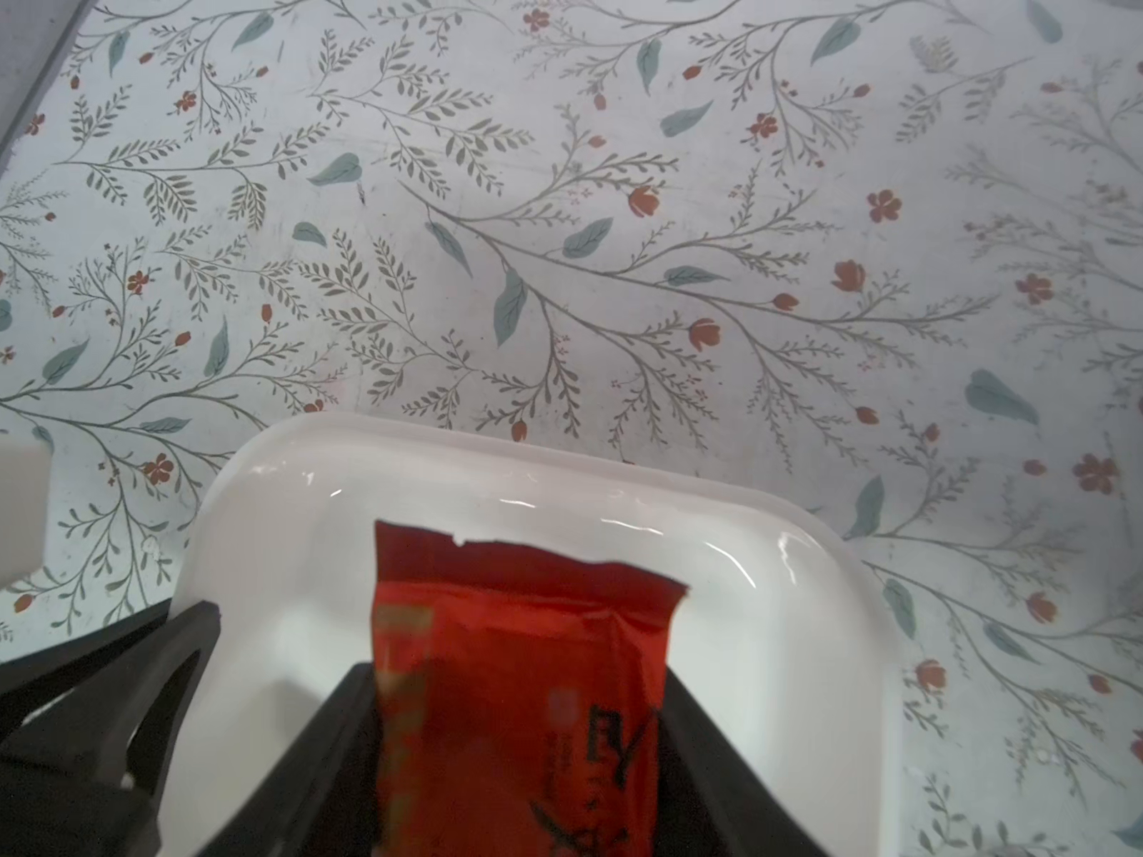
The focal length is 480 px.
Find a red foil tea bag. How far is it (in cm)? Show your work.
Position in the image: (516, 638)
Edges: (378, 689), (662, 701)
Size in pixels = sqrt((662 - 378)**2 + (701 - 689)**2) = 284 px
Real size ~ 4.9 cm
Depth = focal length * real size / size in pixels = 480 * 4.9 / 284 = 8.3 cm
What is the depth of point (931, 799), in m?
0.194
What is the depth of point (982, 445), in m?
0.216
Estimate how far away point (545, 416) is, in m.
0.242
